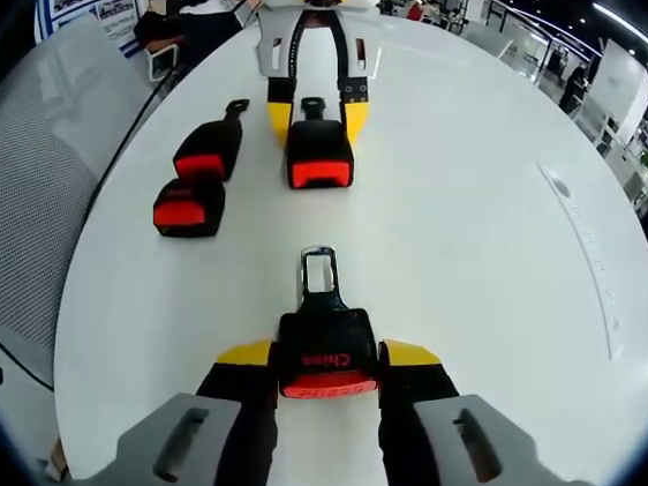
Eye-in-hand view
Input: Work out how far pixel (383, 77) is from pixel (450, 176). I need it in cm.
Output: 23.5 cm
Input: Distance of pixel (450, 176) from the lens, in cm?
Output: 21.0 cm
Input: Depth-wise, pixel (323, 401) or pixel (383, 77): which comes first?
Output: pixel (323, 401)
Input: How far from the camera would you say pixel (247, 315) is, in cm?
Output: 13.9 cm
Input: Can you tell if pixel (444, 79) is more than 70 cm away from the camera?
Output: no
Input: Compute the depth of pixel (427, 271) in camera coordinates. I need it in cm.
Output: 15.8 cm
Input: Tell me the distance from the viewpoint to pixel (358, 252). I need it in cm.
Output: 16.4 cm
